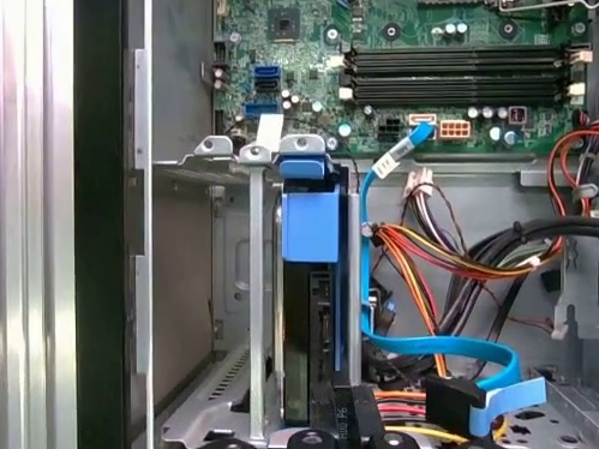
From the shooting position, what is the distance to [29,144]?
0.368 meters

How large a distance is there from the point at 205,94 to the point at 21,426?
29.8 cm

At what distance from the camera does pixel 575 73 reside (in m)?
0.283

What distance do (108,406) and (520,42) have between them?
313mm

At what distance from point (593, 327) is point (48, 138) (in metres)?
0.394

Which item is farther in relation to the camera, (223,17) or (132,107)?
(223,17)

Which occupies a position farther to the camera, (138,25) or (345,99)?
(345,99)

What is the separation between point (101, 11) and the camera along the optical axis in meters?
0.173

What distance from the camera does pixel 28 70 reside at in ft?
1.204

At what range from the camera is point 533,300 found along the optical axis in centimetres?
32.4

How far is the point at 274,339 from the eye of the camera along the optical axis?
0.193 m

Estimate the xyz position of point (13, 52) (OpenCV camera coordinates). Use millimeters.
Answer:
(-221, -133, 368)

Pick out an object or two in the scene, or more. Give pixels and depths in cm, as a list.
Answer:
- disk [313,327]: 18.7 cm

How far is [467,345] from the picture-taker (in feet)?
0.681

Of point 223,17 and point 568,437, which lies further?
point 223,17

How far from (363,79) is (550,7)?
0.127 m

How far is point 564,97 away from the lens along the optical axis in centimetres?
29.6

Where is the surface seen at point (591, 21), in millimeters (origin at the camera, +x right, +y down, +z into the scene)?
(195, -136, 308)
